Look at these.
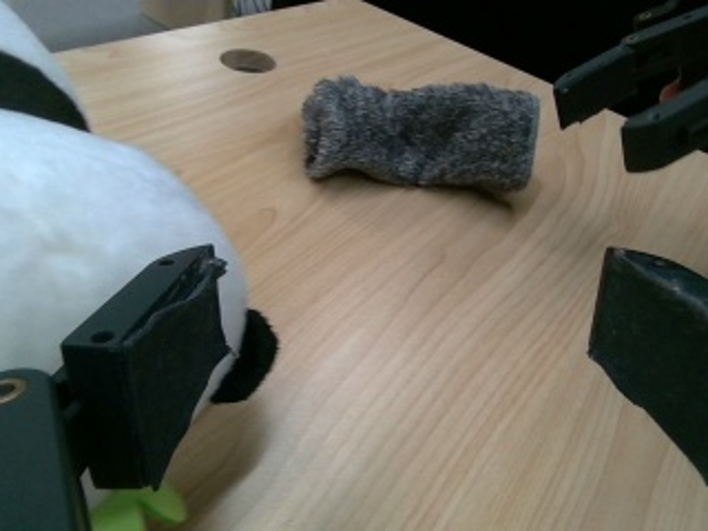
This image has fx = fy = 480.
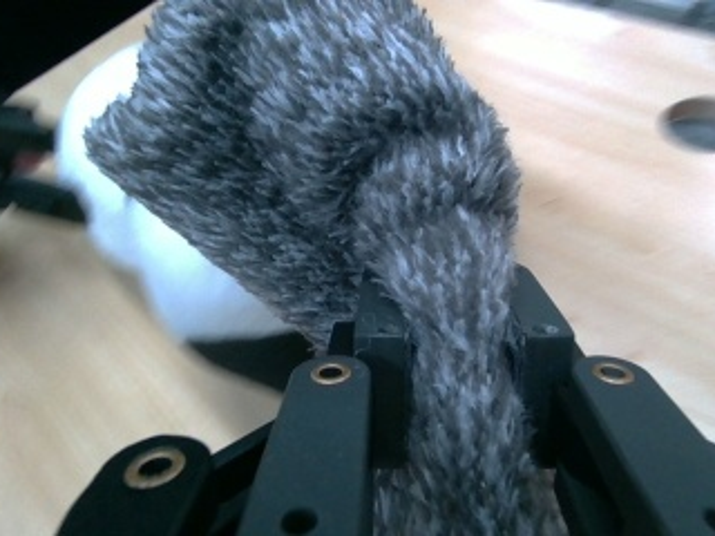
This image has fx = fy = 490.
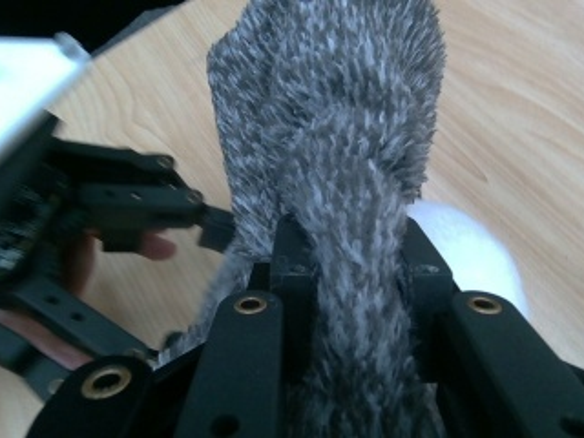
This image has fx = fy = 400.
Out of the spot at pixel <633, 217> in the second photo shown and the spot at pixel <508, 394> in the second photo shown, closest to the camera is the spot at pixel <508, 394> in the second photo shown.
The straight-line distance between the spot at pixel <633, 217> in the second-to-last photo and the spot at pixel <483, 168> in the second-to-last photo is 222 mm.
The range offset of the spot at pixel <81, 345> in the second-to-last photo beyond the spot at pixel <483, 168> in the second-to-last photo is 229 mm.
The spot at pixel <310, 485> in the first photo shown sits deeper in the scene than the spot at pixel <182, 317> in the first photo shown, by 98 mm.
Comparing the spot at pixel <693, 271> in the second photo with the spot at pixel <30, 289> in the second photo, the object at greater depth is the spot at pixel <30, 289> in the second photo.
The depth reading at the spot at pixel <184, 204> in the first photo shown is 145 mm.
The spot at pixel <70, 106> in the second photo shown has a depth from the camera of 265 mm.
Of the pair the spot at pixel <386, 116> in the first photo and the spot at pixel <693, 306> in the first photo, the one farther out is the spot at pixel <386, 116> in the first photo.
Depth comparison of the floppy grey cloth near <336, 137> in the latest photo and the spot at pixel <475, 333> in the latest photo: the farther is the floppy grey cloth near <336, 137> in the latest photo.
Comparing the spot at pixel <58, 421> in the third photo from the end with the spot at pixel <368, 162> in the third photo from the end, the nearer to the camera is the spot at pixel <58, 421> in the third photo from the end.
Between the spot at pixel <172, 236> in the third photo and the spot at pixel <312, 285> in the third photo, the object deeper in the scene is the spot at pixel <172, 236> in the third photo.
